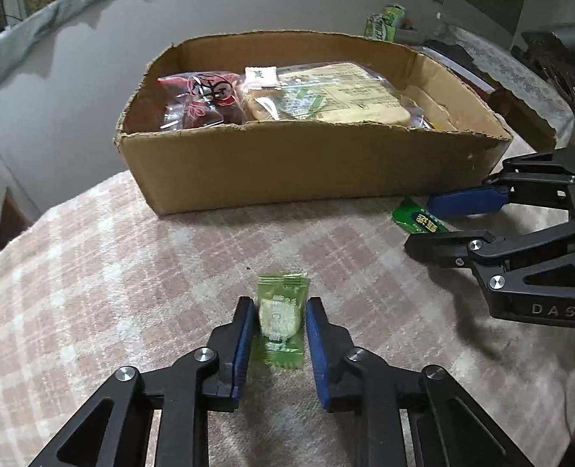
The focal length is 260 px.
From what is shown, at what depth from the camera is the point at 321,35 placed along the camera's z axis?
0.192m

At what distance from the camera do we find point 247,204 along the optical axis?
17.0 centimetres

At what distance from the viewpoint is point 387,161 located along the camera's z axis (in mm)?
148

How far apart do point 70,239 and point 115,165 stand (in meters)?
0.502

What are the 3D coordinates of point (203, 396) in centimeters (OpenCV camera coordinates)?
(-2.4, 4.7, 6.2)

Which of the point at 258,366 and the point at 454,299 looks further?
the point at 454,299

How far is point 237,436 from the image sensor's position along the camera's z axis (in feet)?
0.326

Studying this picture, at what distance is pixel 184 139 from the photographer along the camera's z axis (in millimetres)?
113

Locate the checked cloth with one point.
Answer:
(124, 278)

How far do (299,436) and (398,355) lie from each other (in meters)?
0.068

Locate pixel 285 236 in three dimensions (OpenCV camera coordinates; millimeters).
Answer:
(-1, 2, 162)

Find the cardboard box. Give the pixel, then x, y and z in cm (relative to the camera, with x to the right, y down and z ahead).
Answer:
(307, 168), at (1.1, -3.7, 14.5)

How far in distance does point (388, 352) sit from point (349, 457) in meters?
0.062

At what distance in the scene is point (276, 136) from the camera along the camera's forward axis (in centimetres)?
12.1

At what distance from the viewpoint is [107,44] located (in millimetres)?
321

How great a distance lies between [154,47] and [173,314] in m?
0.550

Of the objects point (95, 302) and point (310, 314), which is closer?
point (310, 314)

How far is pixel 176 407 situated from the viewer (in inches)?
2.03

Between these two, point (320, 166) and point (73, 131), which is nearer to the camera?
point (320, 166)
